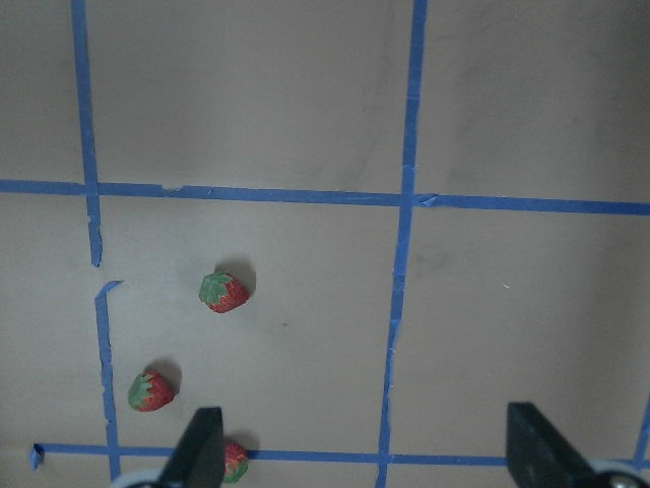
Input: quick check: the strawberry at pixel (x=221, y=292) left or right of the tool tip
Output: The answer is left.
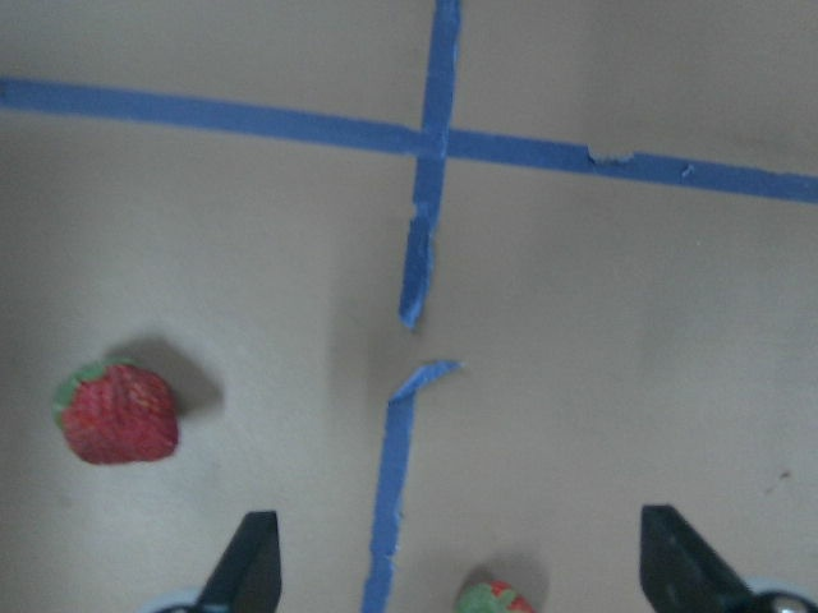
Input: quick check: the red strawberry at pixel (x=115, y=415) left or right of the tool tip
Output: The answer is left.
